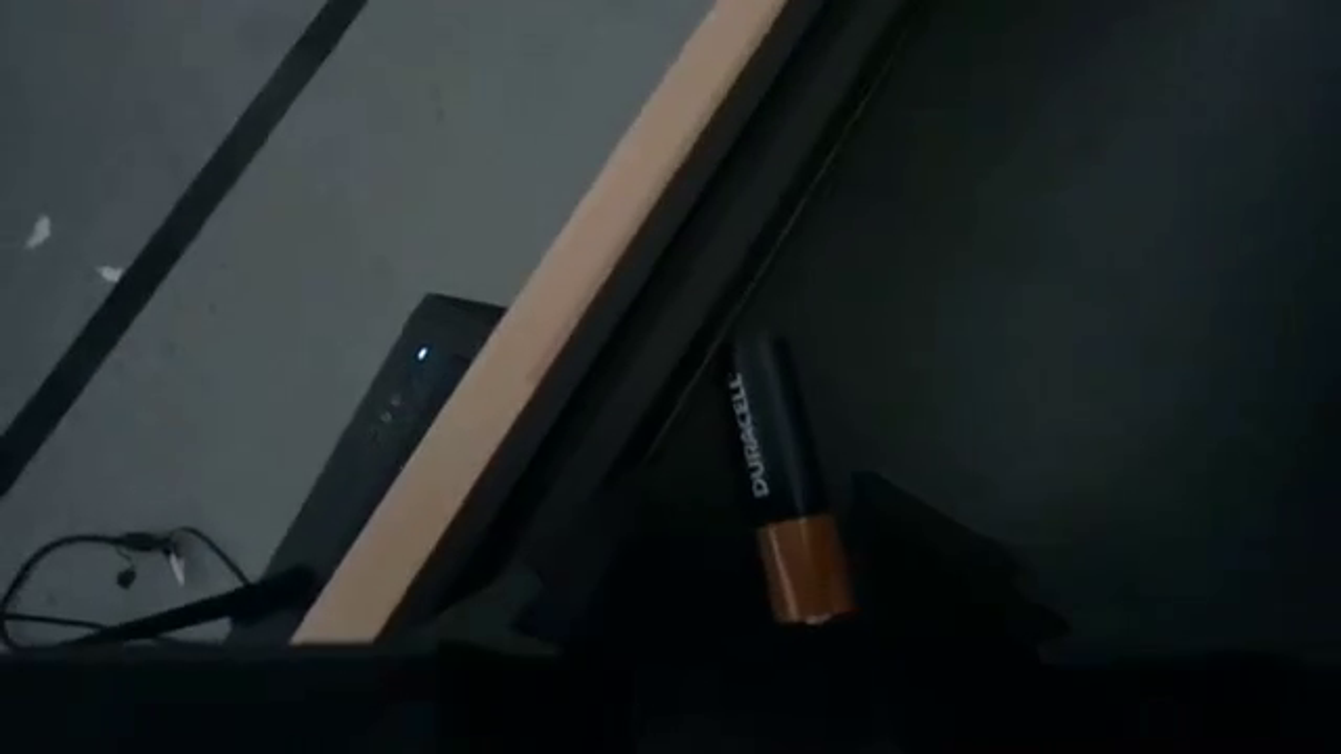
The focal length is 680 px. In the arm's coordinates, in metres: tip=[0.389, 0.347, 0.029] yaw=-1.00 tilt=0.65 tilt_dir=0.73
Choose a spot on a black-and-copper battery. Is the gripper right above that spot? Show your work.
Black-and-copper battery: pixel (780, 497)
Where the gripper would land: (739, 508)
Gap right in the image ≈ 0.007 m
Gap up in the image ≈ 0.002 m
Image right, in the arm's axes = (cos(yaw), sin(yaw)) = (cos(-1.00), sin(-1.00)) = (0.540, -0.841)
Image up, in the arm's axes = (-sin(yaw), cos(yaw)) = (0.841, 0.540)
Move = gap right · image right + gap up · image up = 0.007 · (0.540, -0.841) + 0.002 · (0.841, 0.540) = (0.005, -0.005) m
New position = tip + move = (0.389, 0.347) + (0.005, -0.005) = (0.394, 0.342) m
Distance to move = √(0.005² + (-0.005)²) = 0.007 m
Lined up (within 0.02 m)? 0.007 < 0.02, so yes
